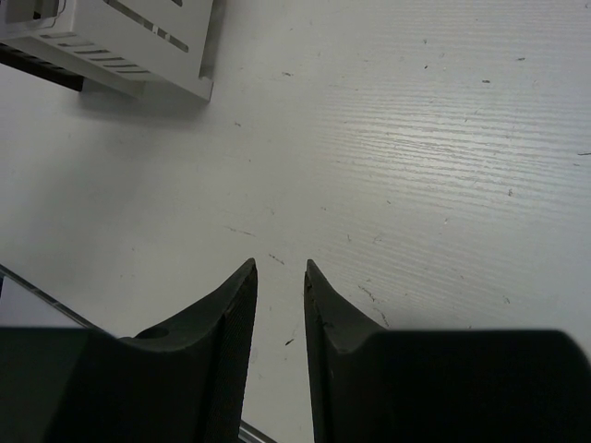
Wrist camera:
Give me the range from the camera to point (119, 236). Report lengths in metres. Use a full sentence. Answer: Point (119, 236) lies at roughly 0.394 metres from the camera.
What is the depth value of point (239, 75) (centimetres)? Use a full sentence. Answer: The distance from the camera to point (239, 75) is 32.5 centimetres.
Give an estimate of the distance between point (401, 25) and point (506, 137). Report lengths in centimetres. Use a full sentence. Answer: Measured in 3D, the distance from point (401, 25) to point (506, 137) is 11.0 centimetres.
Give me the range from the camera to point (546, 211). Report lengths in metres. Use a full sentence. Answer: Point (546, 211) appears at a camera distance of 0.210 metres.
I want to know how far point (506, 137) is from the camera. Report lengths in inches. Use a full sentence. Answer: The range from the camera to point (506, 137) is 8.7 inches.
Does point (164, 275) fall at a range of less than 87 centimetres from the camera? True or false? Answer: True
